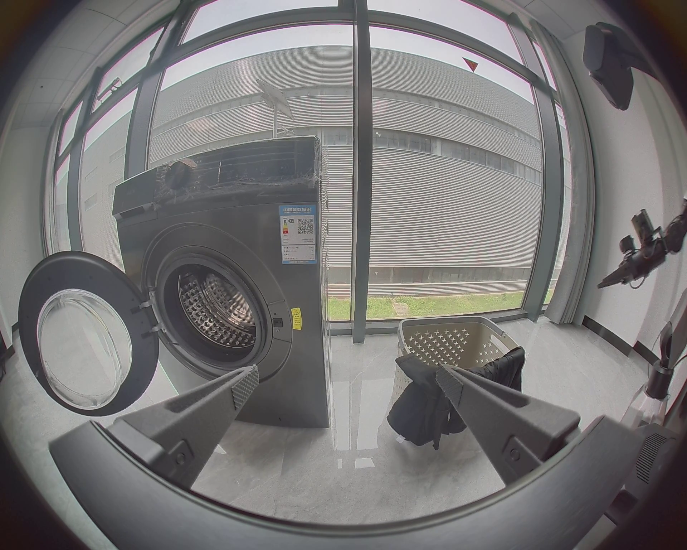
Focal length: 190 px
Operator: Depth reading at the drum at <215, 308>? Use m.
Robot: 0.582 m
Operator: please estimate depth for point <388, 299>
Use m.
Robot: 1.116 m
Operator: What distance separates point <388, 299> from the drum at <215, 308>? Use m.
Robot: 0.909 m
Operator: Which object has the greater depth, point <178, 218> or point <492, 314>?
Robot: point <492, 314>
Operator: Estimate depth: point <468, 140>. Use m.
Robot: 0.762 m
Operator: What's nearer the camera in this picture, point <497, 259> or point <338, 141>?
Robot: point <338, 141>
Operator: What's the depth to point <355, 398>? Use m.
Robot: 0.686 m
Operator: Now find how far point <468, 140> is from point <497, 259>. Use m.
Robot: 0.794 m
